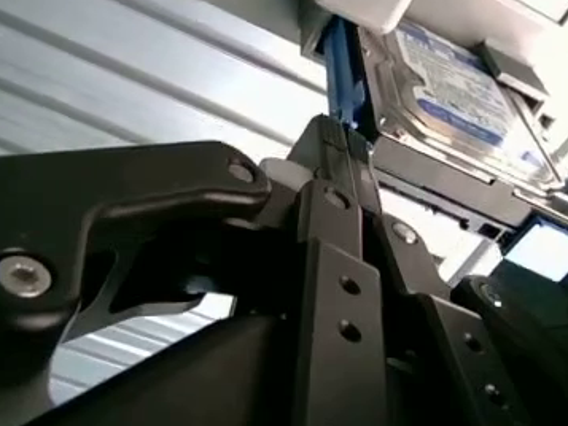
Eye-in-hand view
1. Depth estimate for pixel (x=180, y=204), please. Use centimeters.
I'd say 9.9 cm.
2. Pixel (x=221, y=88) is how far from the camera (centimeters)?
Estimated at 36.5 cm.
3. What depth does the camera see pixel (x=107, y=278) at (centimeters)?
It's 9.5 cm away.
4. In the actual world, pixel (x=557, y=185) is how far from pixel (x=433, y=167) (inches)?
Around 2.4 in, point to point.
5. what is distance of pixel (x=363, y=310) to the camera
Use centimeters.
9.1 cm or so.
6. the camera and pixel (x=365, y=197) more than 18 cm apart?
no
